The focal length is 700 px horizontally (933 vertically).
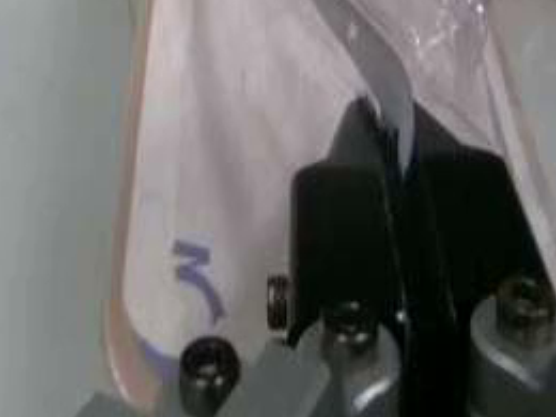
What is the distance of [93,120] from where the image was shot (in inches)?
9.45

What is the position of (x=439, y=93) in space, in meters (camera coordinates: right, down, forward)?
(0.036, -0.019, 0.152)

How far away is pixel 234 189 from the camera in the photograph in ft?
0.502

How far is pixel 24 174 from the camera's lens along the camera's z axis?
0.224 metres

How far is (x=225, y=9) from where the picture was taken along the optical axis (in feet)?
0.513

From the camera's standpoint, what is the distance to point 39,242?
213 mm

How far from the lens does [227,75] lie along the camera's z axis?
0.509ft

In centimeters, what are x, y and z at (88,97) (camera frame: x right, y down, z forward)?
(-6.7, -3.0, 24.5)

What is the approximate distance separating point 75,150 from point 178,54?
0.280 feet

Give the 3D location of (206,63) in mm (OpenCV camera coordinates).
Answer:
(-16, -25, 157)

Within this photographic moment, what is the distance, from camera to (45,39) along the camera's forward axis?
25.4cm

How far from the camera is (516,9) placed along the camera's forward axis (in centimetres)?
33.1

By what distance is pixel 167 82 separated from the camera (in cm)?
16.1

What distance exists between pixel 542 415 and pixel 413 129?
0.175ft
